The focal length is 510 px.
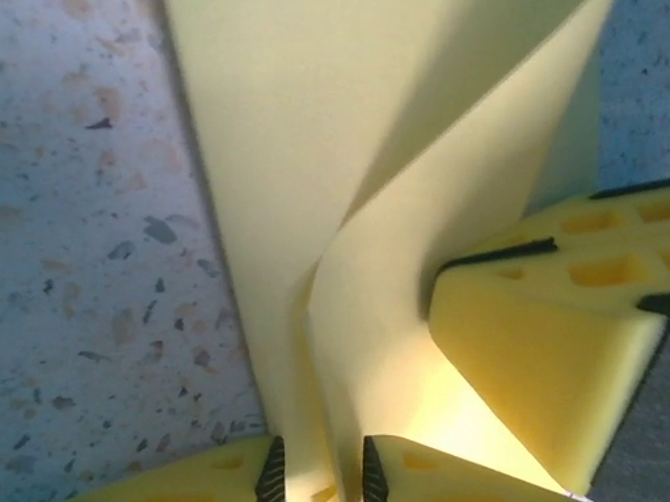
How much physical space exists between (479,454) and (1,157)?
4.59 inches

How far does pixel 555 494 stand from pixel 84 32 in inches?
3.33

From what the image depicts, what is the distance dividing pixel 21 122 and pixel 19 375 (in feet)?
0.109

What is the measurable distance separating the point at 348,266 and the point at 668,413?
0.052 metres

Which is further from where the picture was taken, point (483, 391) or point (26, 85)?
point (483, 391)

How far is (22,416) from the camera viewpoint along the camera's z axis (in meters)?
0.067

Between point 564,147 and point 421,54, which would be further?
point 564,147

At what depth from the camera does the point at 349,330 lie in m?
0.094

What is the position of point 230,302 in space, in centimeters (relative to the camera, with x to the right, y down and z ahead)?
(-1.7, 0.8, 8.1)

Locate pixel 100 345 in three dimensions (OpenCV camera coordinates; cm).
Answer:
(-3.4, 1.4, 7.1)

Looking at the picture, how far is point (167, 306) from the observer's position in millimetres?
75

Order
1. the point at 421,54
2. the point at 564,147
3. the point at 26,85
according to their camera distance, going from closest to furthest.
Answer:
1. the point at 26,85
2. the point at 421,54
3. the point at 564,147

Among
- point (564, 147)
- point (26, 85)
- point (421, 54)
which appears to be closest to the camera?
point (26, 85)

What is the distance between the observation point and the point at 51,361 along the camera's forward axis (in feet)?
0.223

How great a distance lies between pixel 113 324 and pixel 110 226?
0.014 metres

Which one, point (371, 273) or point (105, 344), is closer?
point (105, 344)

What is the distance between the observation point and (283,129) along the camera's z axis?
0.259 ft

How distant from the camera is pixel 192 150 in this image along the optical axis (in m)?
0.073

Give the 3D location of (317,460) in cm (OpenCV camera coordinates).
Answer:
(-0.3, 4.1, 9.7)

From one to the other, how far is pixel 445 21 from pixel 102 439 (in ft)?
0.292

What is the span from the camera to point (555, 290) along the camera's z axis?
80mm

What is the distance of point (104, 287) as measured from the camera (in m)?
0.070

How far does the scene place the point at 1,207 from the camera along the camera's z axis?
2.42 inches
